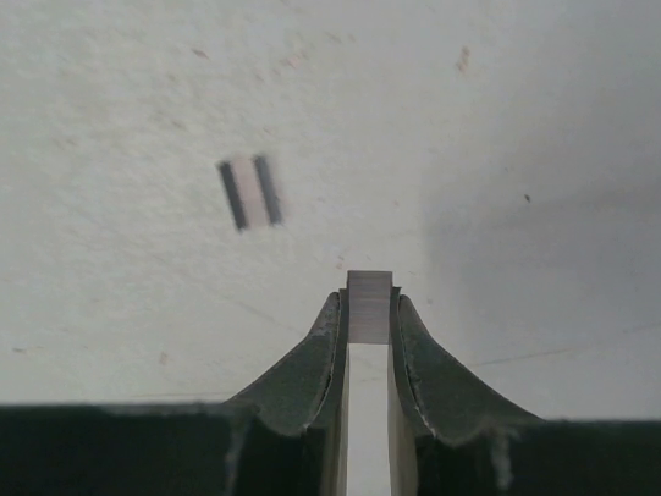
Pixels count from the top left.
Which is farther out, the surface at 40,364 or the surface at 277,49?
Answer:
The surface at 40,364.
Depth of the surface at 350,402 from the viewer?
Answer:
Depth: 7.6cm.
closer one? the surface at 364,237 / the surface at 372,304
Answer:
Going with the surface at 372,304.
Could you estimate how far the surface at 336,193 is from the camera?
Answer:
It's about 18.8cm away.
